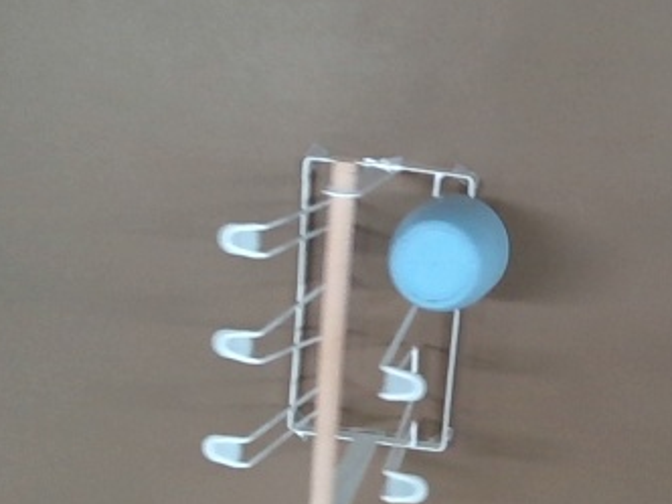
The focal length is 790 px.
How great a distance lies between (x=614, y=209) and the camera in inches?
22.84

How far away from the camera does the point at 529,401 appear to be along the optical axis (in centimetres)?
62.1

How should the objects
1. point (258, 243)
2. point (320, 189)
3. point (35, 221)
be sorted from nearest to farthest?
1. point (258, 243)
2. point (320, 189)
3. point (35, 221)

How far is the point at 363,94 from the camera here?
2.003 ft

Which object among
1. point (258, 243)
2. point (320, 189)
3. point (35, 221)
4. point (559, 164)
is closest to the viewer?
point (258, 243)

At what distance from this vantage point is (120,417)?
707 mm

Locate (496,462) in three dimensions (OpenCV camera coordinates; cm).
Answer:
(13.4, 17.6, 63.7)

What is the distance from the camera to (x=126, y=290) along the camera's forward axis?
2.246 ft

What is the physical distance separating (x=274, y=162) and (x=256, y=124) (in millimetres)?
32

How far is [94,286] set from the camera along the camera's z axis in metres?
0.69

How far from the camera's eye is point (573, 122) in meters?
0.58

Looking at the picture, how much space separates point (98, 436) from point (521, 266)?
396 mm

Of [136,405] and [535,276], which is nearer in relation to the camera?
[535,276]

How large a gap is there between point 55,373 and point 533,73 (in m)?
0.47

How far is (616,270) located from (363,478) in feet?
0.92

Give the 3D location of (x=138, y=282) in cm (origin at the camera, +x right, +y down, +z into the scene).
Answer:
(-15.9, 2.6, 68.1)

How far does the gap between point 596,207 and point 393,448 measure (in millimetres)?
256

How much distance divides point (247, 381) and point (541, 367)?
24.6cm

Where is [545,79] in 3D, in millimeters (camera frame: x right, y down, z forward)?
(157, -129, 576)

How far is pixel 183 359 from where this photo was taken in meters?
0.68

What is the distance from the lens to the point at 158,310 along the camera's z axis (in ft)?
2.24

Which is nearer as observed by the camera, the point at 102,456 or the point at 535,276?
the point at 535,276
